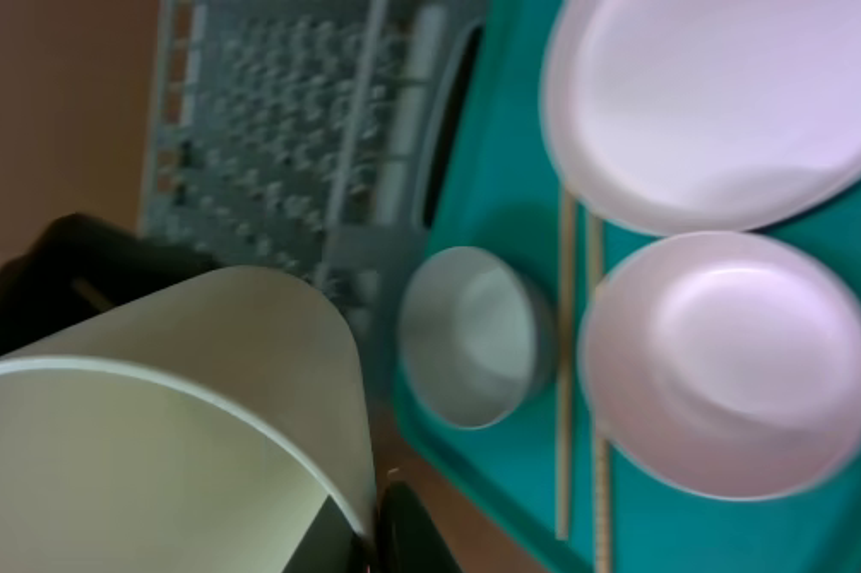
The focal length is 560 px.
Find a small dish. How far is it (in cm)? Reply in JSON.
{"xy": [731, 356], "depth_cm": 26.6}
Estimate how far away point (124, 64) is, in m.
0.834
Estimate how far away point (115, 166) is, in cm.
88.8
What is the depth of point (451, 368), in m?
0.415
